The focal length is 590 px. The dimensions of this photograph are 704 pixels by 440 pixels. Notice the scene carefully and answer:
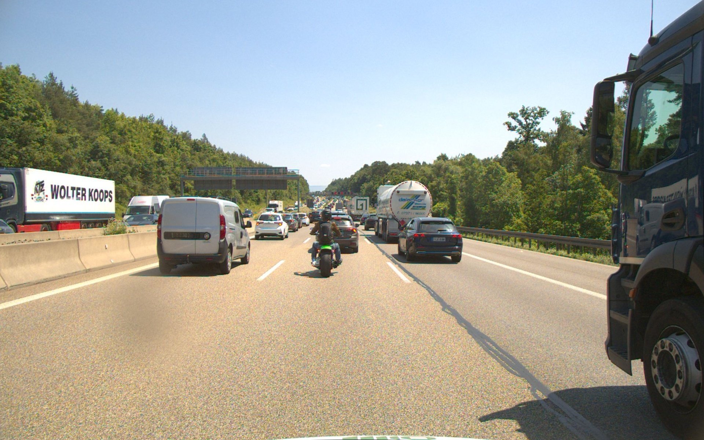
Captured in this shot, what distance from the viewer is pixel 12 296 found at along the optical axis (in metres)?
10.8

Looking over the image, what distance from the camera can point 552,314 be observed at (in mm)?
9491

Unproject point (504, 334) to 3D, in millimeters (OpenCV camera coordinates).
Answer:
(1925, 1474, 7762)

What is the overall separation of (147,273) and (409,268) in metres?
7.21

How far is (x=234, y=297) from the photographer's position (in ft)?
35.9

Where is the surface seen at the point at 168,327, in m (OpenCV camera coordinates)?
(-2.57, 1.43, 8.03)

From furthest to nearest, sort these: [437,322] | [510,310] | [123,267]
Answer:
[123,267] → [510,310] → [437,322]

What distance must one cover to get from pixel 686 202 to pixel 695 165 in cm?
28

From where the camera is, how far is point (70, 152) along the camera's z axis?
7610 cm

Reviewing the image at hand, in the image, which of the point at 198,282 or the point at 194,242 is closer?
the point at 198,282

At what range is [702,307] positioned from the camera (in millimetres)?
3987

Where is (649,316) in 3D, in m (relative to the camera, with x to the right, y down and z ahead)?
(2.28, 0.75, 4.64)

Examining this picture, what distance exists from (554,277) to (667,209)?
37.1 ft

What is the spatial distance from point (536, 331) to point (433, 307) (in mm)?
2296

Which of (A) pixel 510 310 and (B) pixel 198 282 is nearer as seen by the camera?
(A) pixel 510 310

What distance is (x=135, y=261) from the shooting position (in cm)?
1836

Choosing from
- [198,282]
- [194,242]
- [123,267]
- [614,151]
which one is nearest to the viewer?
[614,151]

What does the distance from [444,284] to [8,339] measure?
881 centimetres

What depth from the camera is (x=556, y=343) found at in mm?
7315

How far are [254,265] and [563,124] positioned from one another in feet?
228

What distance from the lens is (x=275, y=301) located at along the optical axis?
1047 cm

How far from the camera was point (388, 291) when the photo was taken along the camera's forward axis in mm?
11987
